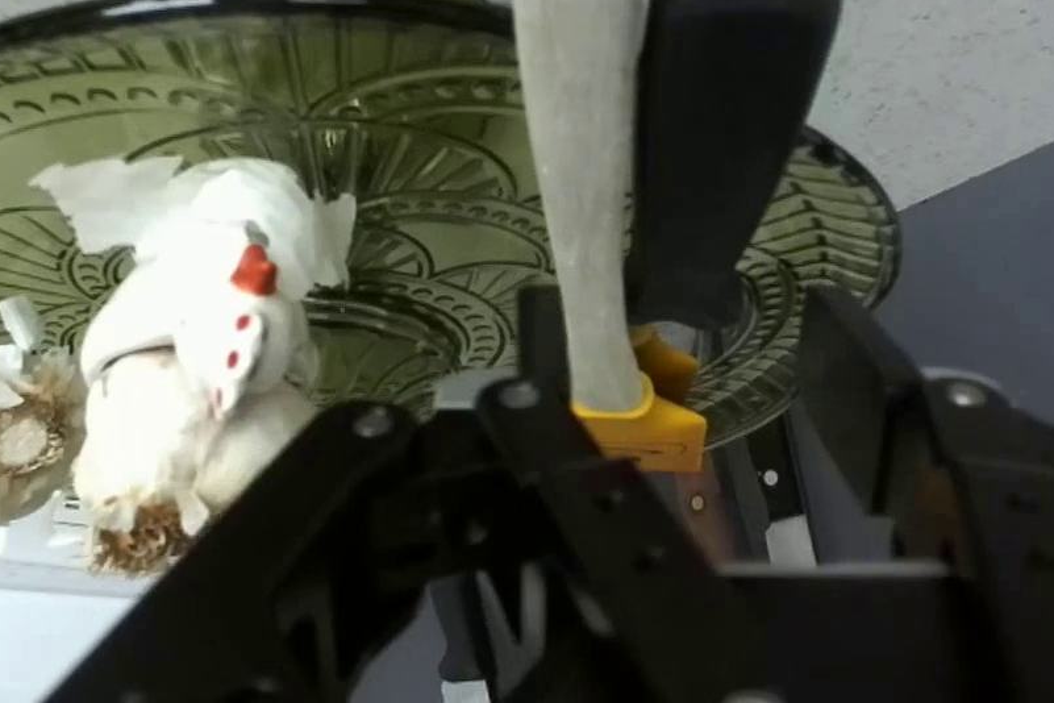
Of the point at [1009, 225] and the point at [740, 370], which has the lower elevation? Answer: the point at [1009, 225]
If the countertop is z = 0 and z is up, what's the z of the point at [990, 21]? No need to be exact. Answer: 0 inches
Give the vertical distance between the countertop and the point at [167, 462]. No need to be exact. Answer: 7 inches
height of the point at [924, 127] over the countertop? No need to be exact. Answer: 0 inches
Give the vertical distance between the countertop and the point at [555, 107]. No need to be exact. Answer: 5 inches
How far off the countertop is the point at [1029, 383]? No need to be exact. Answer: 4 inches
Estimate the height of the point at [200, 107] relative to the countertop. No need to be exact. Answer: 4 inches
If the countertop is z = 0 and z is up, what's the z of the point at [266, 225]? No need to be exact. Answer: 5 inches
